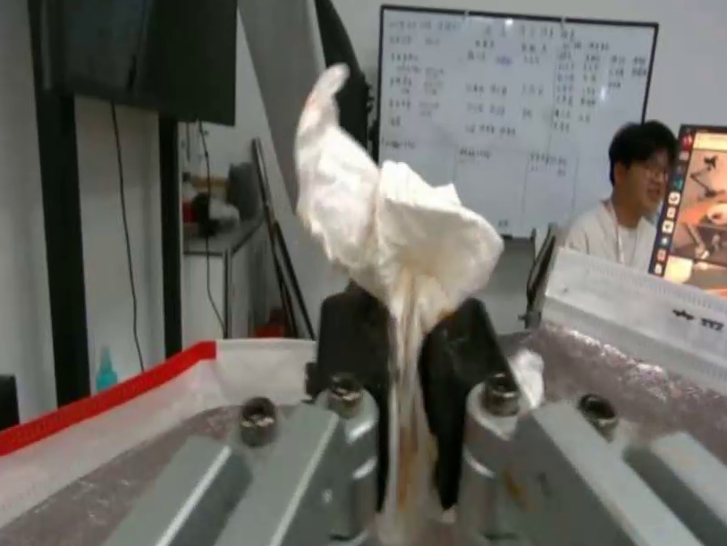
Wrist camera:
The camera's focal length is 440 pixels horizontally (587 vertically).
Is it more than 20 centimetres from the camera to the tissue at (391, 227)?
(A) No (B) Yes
A
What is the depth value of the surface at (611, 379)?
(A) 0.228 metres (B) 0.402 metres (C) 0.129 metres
A
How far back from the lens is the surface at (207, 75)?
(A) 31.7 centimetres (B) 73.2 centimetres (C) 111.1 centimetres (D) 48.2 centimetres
C
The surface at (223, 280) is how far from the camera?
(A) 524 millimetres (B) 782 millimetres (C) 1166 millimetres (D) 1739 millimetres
D
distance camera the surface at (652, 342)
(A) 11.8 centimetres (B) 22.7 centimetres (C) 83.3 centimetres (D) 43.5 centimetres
B
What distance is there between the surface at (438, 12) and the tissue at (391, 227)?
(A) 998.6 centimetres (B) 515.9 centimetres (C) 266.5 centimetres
C
